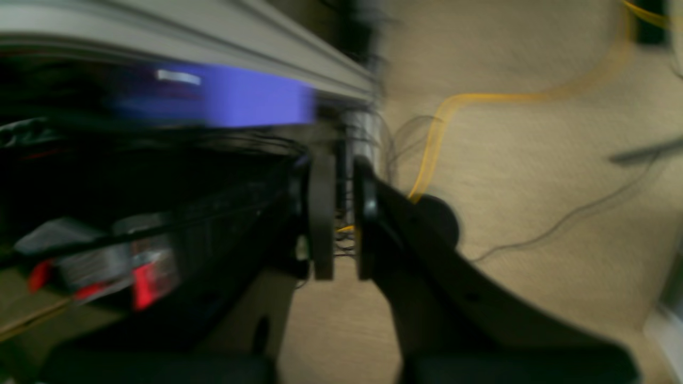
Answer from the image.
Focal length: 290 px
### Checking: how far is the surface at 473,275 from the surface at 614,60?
33.8 in

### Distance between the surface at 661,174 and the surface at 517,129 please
12.5 in

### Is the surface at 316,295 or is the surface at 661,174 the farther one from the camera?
The surface at 316,295

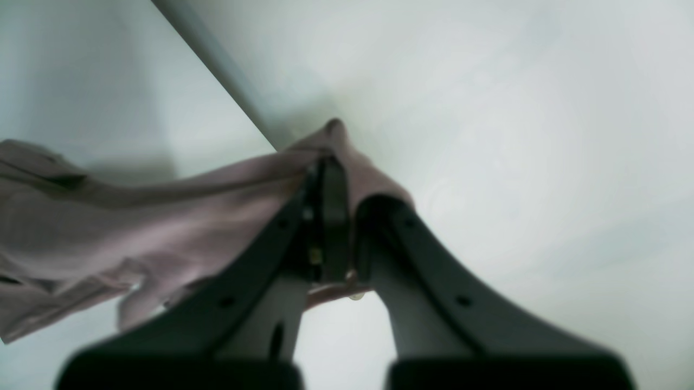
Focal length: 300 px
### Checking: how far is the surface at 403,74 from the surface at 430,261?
20.2 in

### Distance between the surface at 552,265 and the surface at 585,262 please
2.1 in

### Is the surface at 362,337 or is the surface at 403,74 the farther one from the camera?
The surface at 362,337

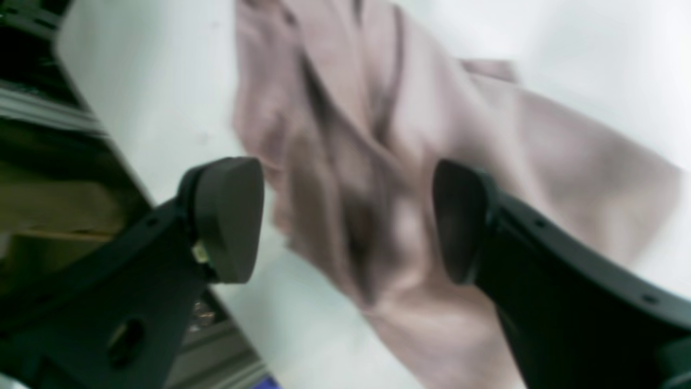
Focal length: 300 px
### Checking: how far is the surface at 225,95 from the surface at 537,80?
10.5 in

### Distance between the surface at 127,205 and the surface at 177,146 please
27.3 in

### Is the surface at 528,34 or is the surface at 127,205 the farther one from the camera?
The surface at 127,205

